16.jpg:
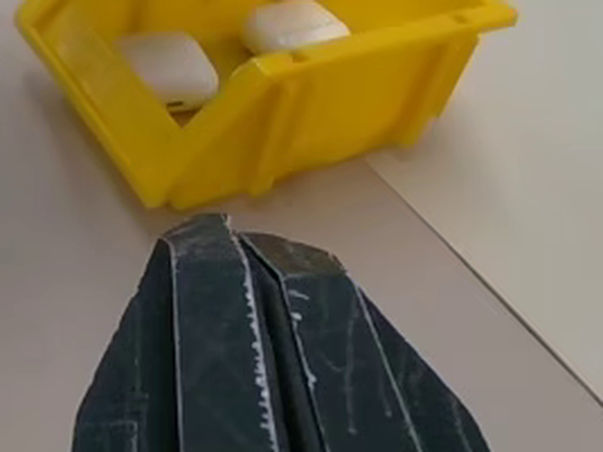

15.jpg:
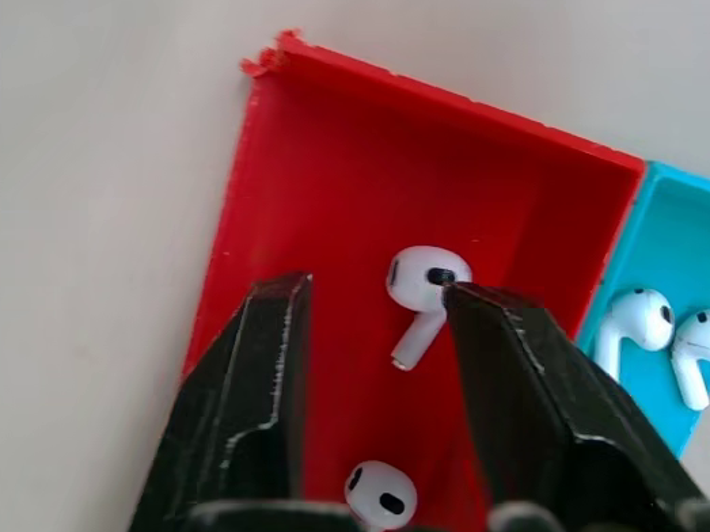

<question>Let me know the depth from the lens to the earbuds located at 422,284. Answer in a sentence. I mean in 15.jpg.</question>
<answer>The earbuds located at 422,284 sit about 4.8 inches away.</answer>
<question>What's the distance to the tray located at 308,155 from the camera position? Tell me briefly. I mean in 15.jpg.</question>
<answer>Somewhere near 4.8 inches.</answer>
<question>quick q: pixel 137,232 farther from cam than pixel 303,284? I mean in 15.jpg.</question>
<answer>yes</answer>
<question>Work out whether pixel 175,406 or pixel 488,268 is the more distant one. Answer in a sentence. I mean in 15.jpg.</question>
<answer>That's pixel 488,268.</answer>
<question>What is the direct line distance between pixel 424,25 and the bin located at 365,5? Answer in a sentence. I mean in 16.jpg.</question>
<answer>It comes to 3.1 inches.</answer>
